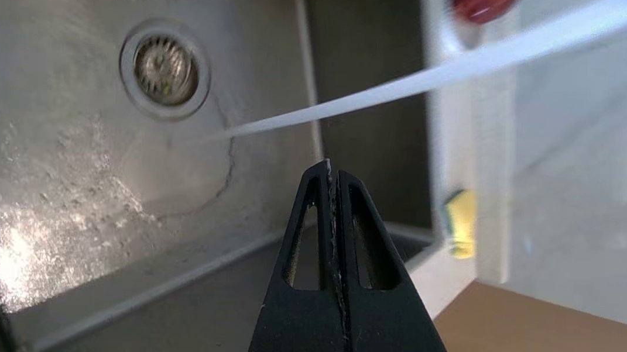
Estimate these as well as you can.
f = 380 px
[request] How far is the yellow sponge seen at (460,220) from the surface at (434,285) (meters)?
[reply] 0.098 m
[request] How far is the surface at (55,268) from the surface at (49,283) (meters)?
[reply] 0.018 m
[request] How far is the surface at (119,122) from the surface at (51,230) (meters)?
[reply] 0.143 m
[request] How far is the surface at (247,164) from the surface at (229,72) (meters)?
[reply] 0.135 m
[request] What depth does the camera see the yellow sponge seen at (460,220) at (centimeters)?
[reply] 54.5 cm
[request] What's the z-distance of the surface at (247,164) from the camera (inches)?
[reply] 22.8 in
